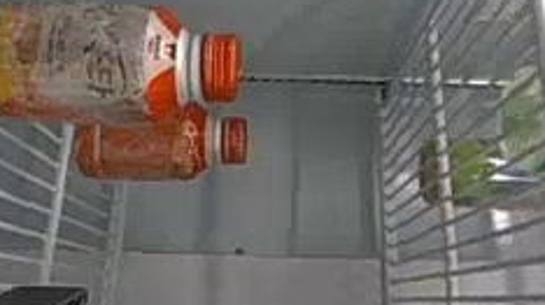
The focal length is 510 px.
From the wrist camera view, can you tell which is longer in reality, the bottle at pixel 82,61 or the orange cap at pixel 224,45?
The bottle
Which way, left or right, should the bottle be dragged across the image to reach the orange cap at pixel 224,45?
Right
